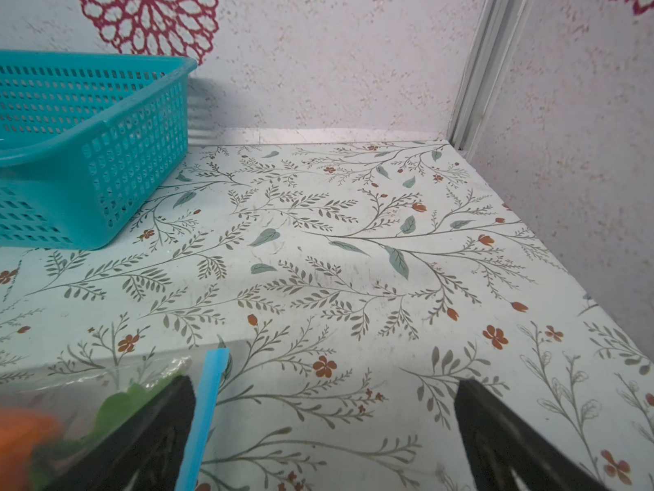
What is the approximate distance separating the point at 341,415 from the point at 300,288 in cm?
9.4

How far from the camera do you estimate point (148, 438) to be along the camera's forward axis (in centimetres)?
7.4

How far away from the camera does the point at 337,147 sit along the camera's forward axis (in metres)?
0.41

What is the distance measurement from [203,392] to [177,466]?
0.294 feet

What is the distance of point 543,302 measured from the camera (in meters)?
0.23

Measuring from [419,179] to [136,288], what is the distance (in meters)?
0.33

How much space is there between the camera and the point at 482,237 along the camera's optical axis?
281 mm

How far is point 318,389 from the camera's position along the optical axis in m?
0.18

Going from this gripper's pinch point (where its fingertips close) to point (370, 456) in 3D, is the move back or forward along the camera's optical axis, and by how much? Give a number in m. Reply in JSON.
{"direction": "forward", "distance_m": 0.058}

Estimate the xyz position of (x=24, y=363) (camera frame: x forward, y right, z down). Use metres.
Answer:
(0.183, -0.200, 0.073)

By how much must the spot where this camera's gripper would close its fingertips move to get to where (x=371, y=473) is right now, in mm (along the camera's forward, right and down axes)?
(53, 25, 65)

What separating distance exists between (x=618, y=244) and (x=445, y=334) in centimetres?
20.9

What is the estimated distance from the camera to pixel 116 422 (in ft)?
0.53

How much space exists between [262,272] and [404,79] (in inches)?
14.60

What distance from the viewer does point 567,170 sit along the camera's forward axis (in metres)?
0.31

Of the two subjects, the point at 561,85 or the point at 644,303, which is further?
the point at 561,85

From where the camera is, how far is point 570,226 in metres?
0.31

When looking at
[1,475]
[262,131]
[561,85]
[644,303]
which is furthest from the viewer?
[262,131]

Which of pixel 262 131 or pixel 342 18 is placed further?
pixel 262 131

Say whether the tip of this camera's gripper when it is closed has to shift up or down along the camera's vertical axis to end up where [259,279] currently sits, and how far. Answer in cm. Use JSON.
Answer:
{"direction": "up", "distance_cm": 2.1}

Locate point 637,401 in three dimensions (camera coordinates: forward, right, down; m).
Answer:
(0.177, 0.198, 0.093)

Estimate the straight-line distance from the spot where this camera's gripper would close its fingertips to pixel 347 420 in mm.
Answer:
87

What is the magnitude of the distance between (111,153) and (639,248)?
46.9cm

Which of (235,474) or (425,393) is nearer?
(235,474)

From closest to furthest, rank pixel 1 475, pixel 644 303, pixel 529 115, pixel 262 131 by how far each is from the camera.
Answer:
pixel 1 475 < pixel 644 303 < pixel 529 115 < pixel 262 131

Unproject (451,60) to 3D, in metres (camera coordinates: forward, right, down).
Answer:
(0.416, 0.192, -0.267)

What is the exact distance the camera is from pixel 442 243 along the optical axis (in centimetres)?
27.3
